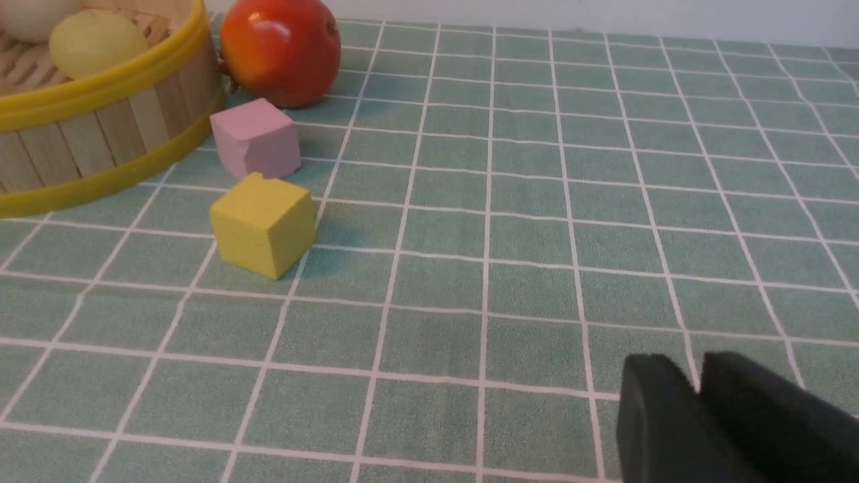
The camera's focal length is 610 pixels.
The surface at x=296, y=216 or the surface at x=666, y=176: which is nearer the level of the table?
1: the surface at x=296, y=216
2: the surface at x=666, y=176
2
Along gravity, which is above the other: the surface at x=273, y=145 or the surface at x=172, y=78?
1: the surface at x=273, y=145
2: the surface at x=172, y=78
2
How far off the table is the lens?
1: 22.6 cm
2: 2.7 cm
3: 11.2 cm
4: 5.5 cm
1
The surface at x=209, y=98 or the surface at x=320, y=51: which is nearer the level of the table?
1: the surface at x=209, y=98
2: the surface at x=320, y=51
1
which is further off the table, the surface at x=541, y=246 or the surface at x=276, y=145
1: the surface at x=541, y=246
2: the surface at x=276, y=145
2
